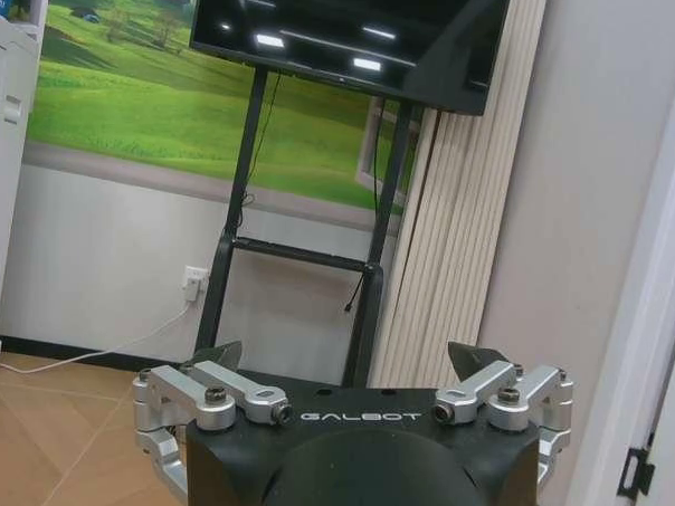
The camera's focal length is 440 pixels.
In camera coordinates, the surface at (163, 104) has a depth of 154.2 cm.
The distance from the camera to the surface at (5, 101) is 117.0 cm.
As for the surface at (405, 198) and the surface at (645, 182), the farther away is the surface at (405, 198).
